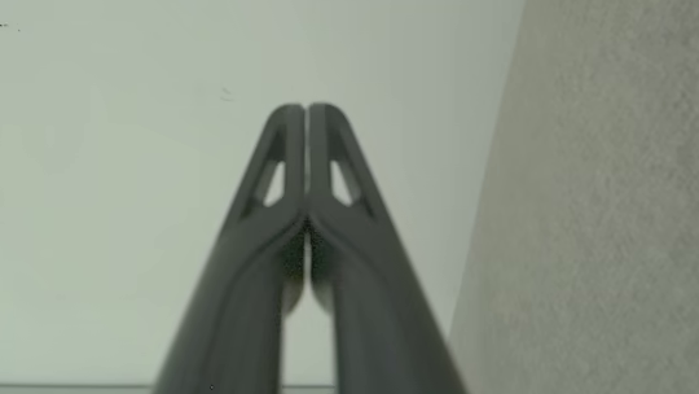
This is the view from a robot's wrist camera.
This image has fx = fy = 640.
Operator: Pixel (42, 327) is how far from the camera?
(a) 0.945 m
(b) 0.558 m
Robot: a
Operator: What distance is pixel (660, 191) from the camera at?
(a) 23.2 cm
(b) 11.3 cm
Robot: a
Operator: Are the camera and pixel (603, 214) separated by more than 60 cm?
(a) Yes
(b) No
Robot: b
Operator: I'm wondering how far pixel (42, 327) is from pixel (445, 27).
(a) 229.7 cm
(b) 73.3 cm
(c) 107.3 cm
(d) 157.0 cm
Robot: b
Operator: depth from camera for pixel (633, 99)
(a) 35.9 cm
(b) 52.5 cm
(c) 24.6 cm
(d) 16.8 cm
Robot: c
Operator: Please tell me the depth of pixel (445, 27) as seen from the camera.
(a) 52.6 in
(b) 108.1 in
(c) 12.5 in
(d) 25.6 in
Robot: d
